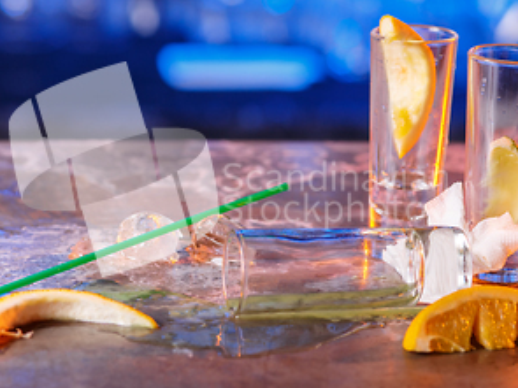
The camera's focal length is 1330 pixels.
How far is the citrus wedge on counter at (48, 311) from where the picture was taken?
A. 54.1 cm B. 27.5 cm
A
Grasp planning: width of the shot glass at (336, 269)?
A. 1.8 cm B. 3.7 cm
B
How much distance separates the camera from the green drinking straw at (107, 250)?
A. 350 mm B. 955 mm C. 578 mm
C
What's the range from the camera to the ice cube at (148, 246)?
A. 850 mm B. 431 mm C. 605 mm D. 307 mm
C
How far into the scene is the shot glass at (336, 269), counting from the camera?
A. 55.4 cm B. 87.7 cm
A
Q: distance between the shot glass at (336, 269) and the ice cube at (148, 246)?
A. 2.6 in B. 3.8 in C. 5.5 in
B
